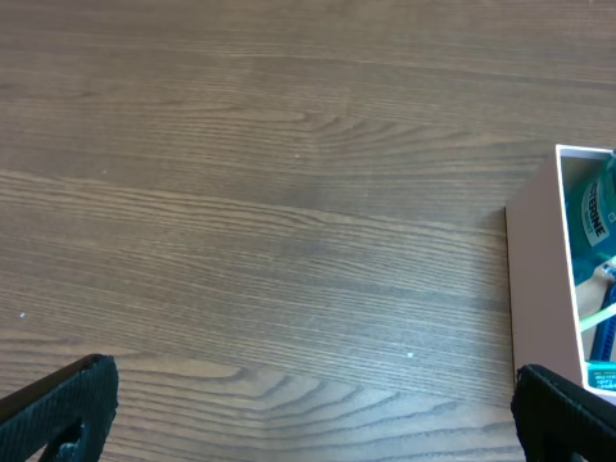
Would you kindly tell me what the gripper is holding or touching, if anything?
The gripper isn't holding anything.

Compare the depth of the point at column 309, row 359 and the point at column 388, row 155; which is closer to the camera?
Closer: the point at column 309, row 359

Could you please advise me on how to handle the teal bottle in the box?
Grip it gently and keep it upright.

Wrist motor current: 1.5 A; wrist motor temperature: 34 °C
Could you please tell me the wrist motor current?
1.5 A

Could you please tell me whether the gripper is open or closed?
It is open.

